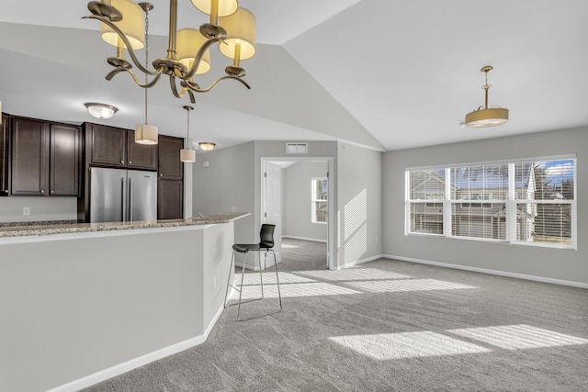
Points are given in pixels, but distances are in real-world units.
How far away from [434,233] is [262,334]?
15.1 feet

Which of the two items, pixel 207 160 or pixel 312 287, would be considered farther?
pixel 207 160

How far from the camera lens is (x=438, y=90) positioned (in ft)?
13.5

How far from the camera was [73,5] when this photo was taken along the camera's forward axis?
2.19 m

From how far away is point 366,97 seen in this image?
4691 mm

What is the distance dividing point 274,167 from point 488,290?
4.28 m

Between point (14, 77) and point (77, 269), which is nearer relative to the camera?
point (77, 269)

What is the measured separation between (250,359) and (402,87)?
12.9ft

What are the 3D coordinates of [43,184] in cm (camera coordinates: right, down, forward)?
(-333, -16, 390)

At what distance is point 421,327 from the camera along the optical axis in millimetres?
3117

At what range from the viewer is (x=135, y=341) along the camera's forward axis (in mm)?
2359

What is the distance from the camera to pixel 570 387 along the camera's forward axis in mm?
2111

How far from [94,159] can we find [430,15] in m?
4.60

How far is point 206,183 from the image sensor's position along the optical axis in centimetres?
667

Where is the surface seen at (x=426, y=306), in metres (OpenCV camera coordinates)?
(1.69, 1.40, 3.73)

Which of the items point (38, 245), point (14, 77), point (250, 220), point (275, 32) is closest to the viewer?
point (38, 245)

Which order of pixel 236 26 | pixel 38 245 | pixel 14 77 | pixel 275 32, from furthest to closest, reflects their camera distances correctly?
pixel 275 32
pixel 14 77
pixel 38 245
pixel 236 26

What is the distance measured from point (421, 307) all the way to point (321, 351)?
5.72ft

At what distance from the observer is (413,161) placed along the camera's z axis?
632cm

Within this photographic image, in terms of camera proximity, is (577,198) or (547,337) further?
(577,198)

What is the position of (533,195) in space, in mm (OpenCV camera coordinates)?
(4068, -16, 4977)

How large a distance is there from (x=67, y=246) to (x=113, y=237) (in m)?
0.28

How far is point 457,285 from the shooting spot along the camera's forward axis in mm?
4586
